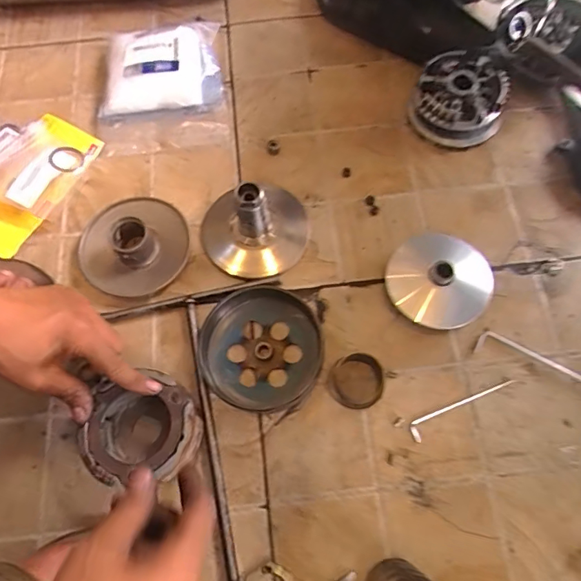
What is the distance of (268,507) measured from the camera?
42.1 cm

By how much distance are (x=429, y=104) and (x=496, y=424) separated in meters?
0.348

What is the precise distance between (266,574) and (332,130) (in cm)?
47.0

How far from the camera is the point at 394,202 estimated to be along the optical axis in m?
0.531

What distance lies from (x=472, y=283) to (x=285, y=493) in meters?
0.274

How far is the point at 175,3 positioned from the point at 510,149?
493 millimetres

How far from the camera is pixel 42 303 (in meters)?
0.400

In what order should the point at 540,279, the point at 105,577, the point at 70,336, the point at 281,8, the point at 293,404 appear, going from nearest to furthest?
1. the point at 105,577
2. the point at 70,336
3. the point at 293,404
4. the point at 540,279
5. the point at 281,8

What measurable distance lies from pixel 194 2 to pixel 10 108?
0.944 ft

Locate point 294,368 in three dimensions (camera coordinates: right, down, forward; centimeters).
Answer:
(0.4, 7.6, 46.3)

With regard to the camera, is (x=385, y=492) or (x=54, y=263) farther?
(x=54, y=263)

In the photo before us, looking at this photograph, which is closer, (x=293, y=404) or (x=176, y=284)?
(x=293, y=404)

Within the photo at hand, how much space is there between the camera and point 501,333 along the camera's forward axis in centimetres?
47.2

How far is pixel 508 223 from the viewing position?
51.7 cm

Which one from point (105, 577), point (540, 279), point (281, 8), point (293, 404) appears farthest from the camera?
point (281, 8)

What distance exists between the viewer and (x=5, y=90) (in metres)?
0.611

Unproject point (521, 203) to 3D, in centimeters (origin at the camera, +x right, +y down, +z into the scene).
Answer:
(25.9, -9.8, 52.8)

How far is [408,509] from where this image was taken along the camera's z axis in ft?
1.369

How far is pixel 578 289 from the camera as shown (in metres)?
0.487

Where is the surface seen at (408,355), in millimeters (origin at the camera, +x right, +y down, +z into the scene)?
(117, 65, 469)

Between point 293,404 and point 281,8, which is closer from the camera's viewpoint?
point 293,404

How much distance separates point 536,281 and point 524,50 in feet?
0.921

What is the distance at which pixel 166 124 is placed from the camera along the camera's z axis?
1.881 feet
